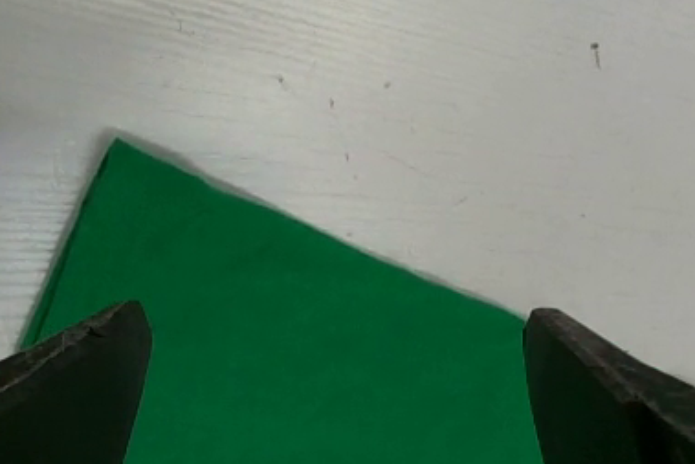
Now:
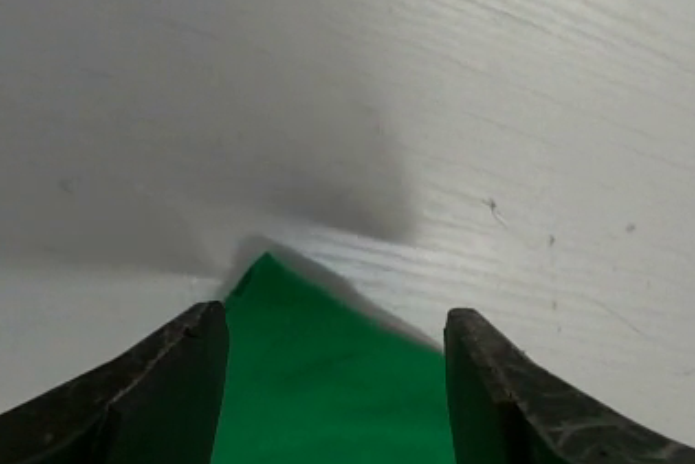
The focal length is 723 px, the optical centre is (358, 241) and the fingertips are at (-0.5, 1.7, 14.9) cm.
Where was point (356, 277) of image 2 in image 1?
[195, 152]
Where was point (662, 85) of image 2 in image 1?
out of view
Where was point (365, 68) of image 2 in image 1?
out of view
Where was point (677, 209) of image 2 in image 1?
[416, 67]
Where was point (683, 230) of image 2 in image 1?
[425, 82]
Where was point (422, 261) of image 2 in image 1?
[241, 132]
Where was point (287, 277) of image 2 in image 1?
[138, 157]
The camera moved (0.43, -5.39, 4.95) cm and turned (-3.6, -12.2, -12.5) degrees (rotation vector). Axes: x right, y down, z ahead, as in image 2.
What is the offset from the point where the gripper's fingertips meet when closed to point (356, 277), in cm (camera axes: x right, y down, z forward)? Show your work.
In image 1: (195, 152)
Lens distortion: small
Corrected for the turn = (195, 152) rotated by (3.6, 12.2, 12.5) degrees = (377, 92)
Shift in y = 92 - 277 = -185 px
Pixels from centre = 92 - 241 = -149 px
Depth = (focal length * move down - pixels from centre * move ahead) / shift = (723 * (-5.39) - (-149) * 4.95) / (-185) = (-3896.97 - (-737.55)) / (-185) = -3159.42 / (-185) = 17.1 cm
Right of the camera = (x - centre x) * depth / focal length = (356 - 358) * 17.1 / 723 = 0.0 cm
Down from the camera = (y - centre y) * depth / focal length = (277 - 241) * 17.1 / 723 = 0.9 cm
From the fingertips = (right, down, depth) - fingertips = (0.0, 0.9, 17.1) - (-0.5, 1.7, 14.9) = (0.5, -0.8, 2.2) cm
Would closing now pinch that exact spot? no
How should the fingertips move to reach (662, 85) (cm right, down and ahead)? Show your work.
In image 1: out of view, so can't triangulate
Depth by eye: about 15.9 cm
Right of the camera = (x - centre x) * depth / focal length = (662 - 358) * 15.9 / 723 = 6.7 cm
Down from the camera = (y - centre y) * depth / focal length = (85 - 241) * 15.9 / 723 = -3.4 cm
From the fingertips = (right, down, depth) - fingertips = (6.7, -3.4, 15.9) - (-0.5, 1.7, 14.9) = (7.2, -5.1, 1.0) cm
Would closing now pinch that exact spot? no
